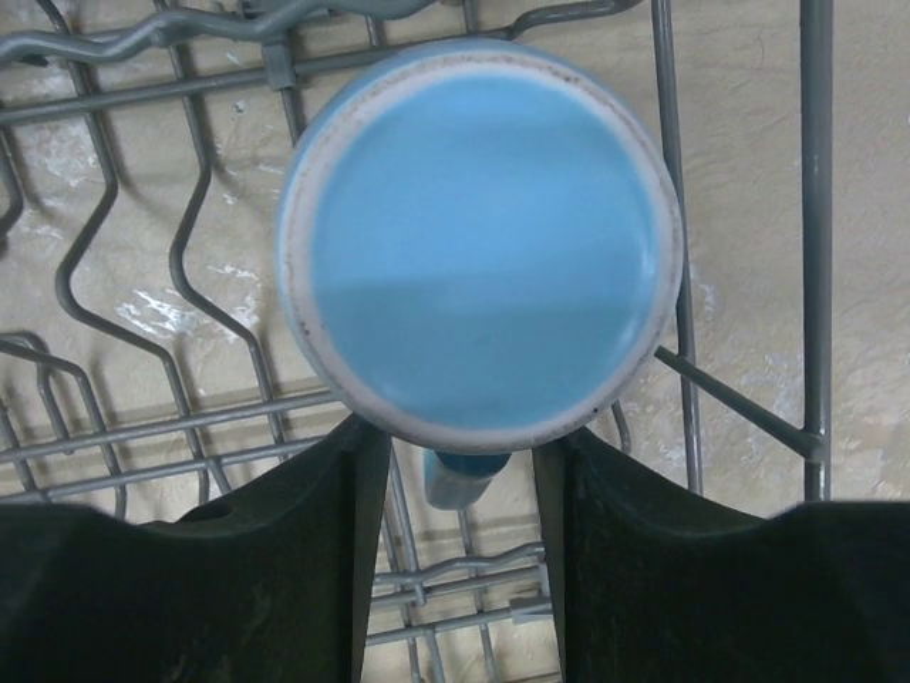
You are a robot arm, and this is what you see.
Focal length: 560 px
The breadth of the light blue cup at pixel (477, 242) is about 5.8 cm.
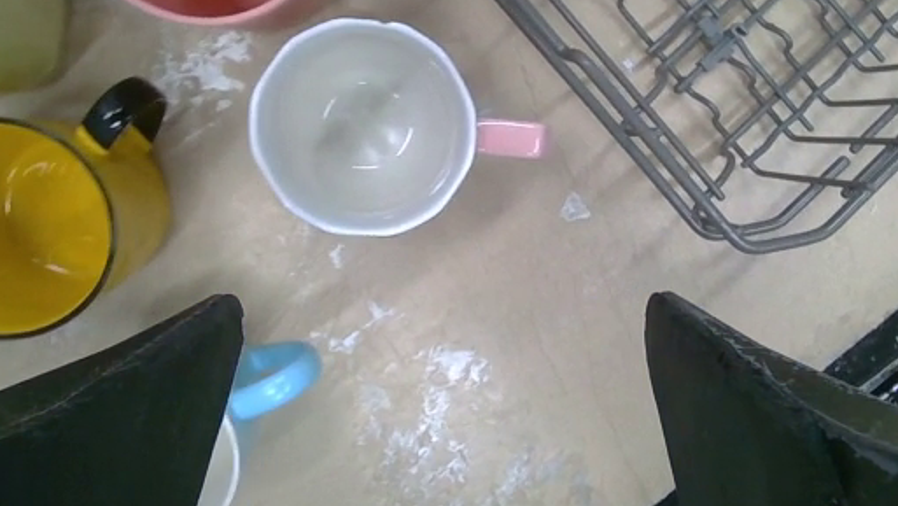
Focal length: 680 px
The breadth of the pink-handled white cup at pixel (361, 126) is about 8.3 cm.
